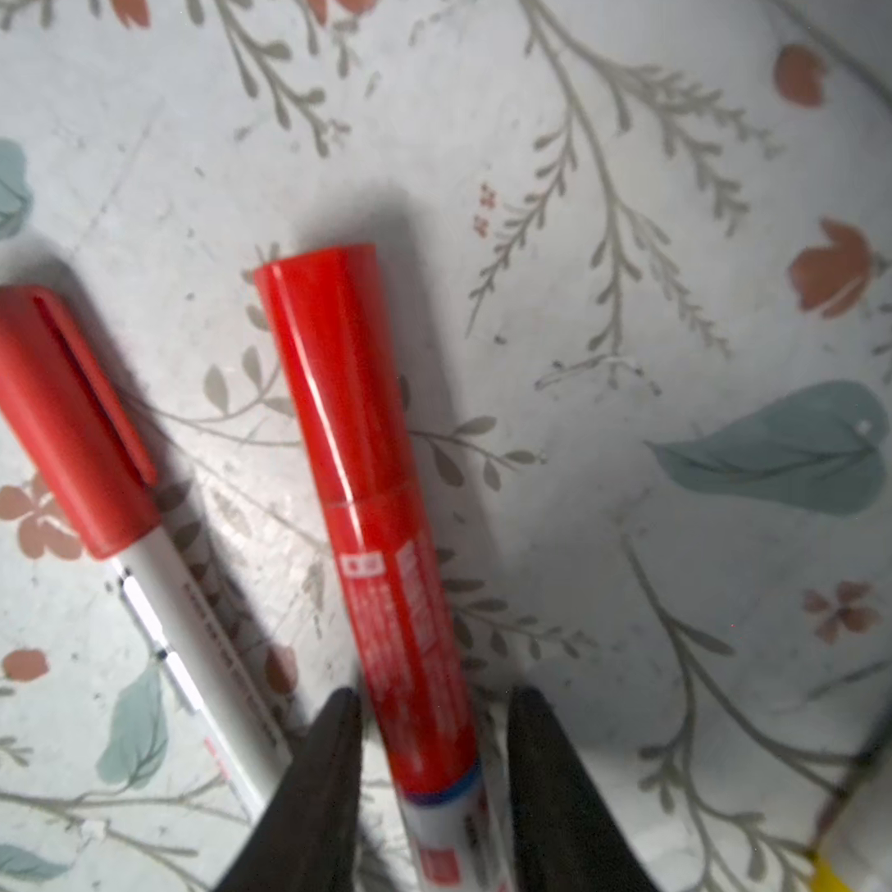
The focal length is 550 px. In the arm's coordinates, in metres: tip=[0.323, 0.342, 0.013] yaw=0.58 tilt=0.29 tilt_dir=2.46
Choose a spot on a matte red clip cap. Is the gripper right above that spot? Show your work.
Matte red clip cap: pixel (45, 411)
Spot straight below the gripper: (431, 720)
Offset right in the image ~ -0.055 m
Offset up in the image ~ 0.051 m
Image right, in the arm's axes = (cos(yaw), sin(yaw)) = (cos(0.58), sin(0.58)) = (0.836, 0.548)
Image up, in the arm's axes = (-sin(yaw), cos(yaw)) = (-0.548, 0.836)
Move = offset right * image right + offset up * image up = -0.055 * (0.836, 0.548) + 0.051 * (-0.548, 0.836) = (-0.074, 0.012) m
Target = tip + move = (0.323, 0.342) + (-0.074, 0.012) = (0.249, 0.354) m
Length of the move = sqrt((-0.074)**2 + 0.012**2) = 0.075 m
Lined up (within 0.02 m)? 0.075 >= 0.02, so no
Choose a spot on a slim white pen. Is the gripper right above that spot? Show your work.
Slim white pen: pixel (182, 674)
Spot straight below the gripper: (431, 720)
Offset right in the image ~ -0.039 m
Offset up in the image ~ 0.012 m
Image right, in the arm's axes = (cos(yaw), sin(yaw)) = (cos(0.58), sin(0.58)) = (0.836, 0.548)
Image up, in the arm's axes = (-sin(yaw), cos(yaw)) = (-0.548, 0.836)
Move = offset right * image right + offset up * image up = -0.039 * (0.836, 0.548) + 0.012 * (-0.548, 0.836) = (-0.039, -0.011) m
Target = tip + move = (0.323, 0.342) + (-0.039, -0.011) = (0.284, 0.331) m
Length of the move = sqrt((-0.039)**2 + (-0.011)**2) = 0.041 m
Lined up (within 0.02 m)? 0.041 >= 0.02, so no
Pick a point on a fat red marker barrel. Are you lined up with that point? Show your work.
Fat red marker barrel: pixel (411, 623)
Spot straight below the gripper: (431, 720)
Offset right in the image ~ -0.002 m
Offset up in the image ~ 0.024 m
Image right, in the arm's axes = (cos(yaw), sin(yaw)) = (cos(0.58), sin(0.58)) = (0.836, 0.548)
Image up, in the arm's axes = (-sin(yaw), cos(yaw)) = (-0.548, 0.836)
Move = offset right * image right + offset up * image up = -0.002 * (0.836, 0.548) + 0.024 * (-0.548, 0.836) = (-0.015, 0.019) m
Target = tip + move = (0.323, 0.342) + (-0.015, 0.019) = (0.308, 0.361) m
Length of the move = sqrt((-0.015)**2 + 0.019**2) = 0.024 m
Lined up (within 0.02 m)? 0.024 >= 0.02, so no
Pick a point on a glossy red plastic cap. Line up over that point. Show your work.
Glossy red plastic cap: pixel (328, 369)
Spot straight below the gripper: (431, 720)
Offset right in the image ~ -0.013 m
Offset up in the image ~ 0.059 m
Image right, in the arm's axes = (cos(yaw), sin(yaw)) = (cos(0.58), sin(0.58)) = (0.836, 0.548)
Image up, in the arm's axes = (-sin(yaw), cos(yaw)) = (-0.548, 0.836)
Move = offset right * image right + offset up * image up = -0.013 * (0.836, 0.548) + 0.059 * (-0.548, 0.836) = (-0.043, 0.042) m
Target = tip + move = (0.323, 0.342) + (-0.043, 0.042) = (0.280, 0.384) m
Length of the move = sqrt((-0.043)**2 + 0.042**2) = 0.060 m
Lined up already (within 0.02 m)? 0.060 >= 0.02, so no
